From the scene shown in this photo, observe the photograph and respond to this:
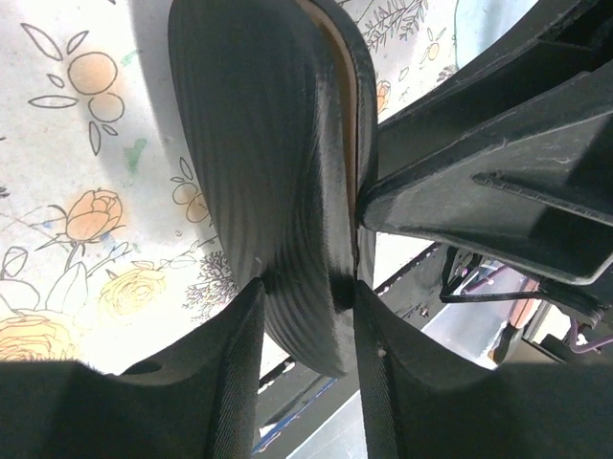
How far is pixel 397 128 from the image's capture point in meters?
0.139

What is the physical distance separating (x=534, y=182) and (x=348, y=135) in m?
0.059

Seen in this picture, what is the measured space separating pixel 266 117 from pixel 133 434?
8.2cm

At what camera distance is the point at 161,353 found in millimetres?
84

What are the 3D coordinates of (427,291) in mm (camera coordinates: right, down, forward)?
(116, 59, 391)

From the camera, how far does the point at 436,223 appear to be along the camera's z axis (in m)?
0.129

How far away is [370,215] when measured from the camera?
124mm

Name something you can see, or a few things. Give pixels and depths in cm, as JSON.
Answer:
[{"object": "case", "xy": [272, 143], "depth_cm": 11.1}]

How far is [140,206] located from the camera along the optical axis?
5.60 inches

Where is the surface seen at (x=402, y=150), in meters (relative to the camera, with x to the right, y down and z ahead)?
(0.034, -0.028, 0.143)

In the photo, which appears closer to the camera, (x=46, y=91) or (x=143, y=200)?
(x=46, y=91)

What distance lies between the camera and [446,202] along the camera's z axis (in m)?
0.123

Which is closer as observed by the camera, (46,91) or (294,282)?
(46,91)

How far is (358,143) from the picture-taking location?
0.363ft

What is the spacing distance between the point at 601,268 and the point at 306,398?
9.46 inches

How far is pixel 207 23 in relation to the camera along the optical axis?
0.107m

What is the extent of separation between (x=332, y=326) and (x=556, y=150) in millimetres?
85
